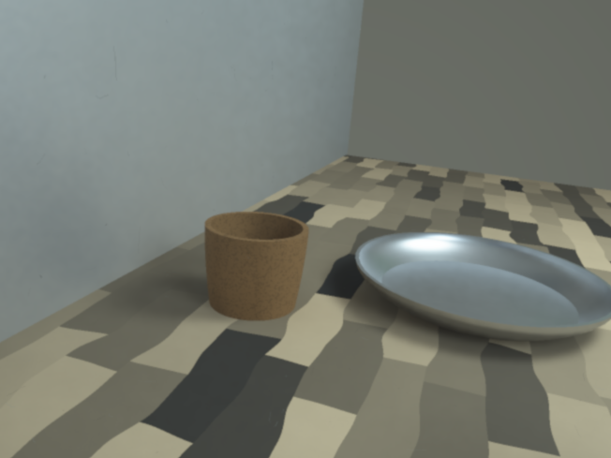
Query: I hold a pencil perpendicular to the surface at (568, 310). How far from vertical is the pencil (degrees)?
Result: 0
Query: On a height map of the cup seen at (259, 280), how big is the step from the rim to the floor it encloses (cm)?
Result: 6.1
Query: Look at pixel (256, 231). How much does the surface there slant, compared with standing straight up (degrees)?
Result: 3
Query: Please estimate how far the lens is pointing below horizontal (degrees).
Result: 16
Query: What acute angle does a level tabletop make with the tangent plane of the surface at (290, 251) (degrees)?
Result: 88
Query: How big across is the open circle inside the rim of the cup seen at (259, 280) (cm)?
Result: 7.2
